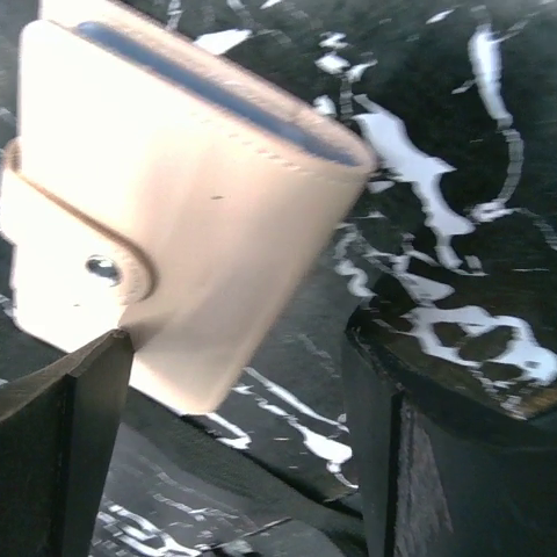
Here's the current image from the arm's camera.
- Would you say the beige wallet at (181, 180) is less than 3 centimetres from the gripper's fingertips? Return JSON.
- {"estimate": false}
